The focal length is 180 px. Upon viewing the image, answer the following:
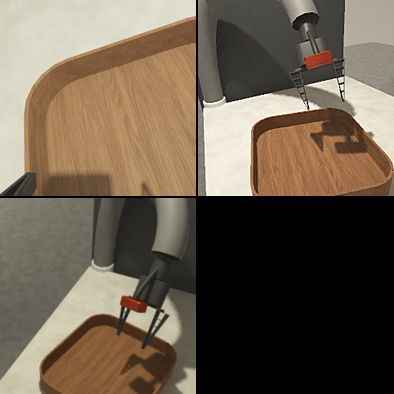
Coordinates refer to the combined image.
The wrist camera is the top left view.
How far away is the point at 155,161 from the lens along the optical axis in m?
0.209

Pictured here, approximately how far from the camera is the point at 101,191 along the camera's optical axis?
20.8 cm

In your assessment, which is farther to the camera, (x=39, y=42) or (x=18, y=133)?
(x=39, y=42)

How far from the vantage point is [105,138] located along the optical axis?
23.5 cm

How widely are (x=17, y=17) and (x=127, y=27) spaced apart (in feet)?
0.831

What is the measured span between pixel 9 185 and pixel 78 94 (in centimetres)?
15.1

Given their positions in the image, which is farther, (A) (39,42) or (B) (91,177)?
(A) (39,42)

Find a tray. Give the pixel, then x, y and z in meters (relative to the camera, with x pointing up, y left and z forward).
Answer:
(134,115), at (-0.023, -0.048, 0.240)

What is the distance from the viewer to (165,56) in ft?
0.885

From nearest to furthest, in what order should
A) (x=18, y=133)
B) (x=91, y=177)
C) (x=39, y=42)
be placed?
(x=91, y=177) → (x=18, y=133) → (x=39, y=42)

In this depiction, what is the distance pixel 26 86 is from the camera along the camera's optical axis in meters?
0.311

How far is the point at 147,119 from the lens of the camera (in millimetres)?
233

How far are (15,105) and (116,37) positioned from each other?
201 mm

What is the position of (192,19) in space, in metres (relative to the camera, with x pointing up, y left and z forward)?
(0.098, -0.119, 0.232)

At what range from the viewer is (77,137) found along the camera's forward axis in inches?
9.62

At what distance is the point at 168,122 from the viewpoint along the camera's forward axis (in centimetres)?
22.6

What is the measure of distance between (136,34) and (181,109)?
14.8 centimetres

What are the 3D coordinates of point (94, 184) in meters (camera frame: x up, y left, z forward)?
(-0.100, 0.004, 0.214)
